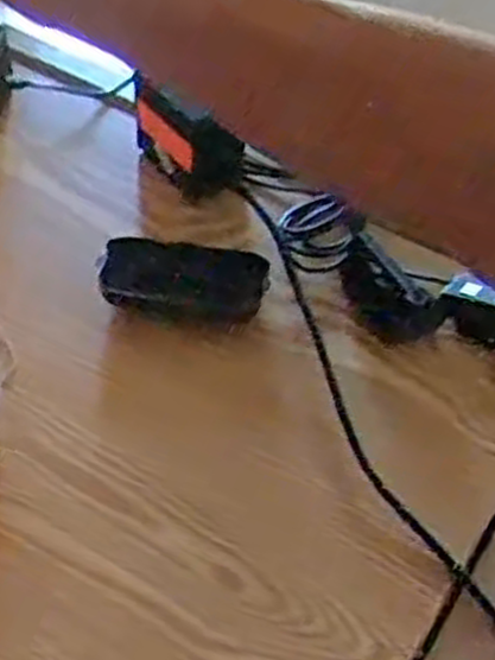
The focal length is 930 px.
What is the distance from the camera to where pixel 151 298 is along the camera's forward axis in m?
0.620

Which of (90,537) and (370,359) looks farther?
(370,359)

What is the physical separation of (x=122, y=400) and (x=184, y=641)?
0.161 metres

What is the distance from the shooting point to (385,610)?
1.668 ft

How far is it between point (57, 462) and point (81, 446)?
0.017 m

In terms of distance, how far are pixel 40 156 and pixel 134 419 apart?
25.6 centimetres

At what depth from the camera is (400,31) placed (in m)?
0.393

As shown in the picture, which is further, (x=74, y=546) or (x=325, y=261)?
(x=325, y=261)

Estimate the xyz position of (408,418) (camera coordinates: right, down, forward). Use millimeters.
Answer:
(101, 56, 595)

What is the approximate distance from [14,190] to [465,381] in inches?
13.69

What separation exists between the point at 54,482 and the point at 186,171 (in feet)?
0.855

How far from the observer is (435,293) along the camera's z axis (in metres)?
0.610

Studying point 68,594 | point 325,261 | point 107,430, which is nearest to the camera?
point 68,594

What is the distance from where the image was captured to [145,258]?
2.071 feet

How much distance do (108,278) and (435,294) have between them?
0.212 meters

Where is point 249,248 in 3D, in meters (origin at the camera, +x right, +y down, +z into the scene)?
(0.001, -0.056, 0.659)

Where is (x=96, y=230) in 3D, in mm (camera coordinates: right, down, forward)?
(-108, -70, 667)

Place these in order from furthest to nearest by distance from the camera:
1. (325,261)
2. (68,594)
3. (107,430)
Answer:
1. (325,261)
2. (107,430)
3. (68,594)

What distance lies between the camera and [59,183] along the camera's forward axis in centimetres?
70.5

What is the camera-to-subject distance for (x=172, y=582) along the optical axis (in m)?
0.511

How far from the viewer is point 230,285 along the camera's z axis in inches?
24.71

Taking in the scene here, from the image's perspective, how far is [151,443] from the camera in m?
0.564

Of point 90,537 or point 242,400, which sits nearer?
point 90,537
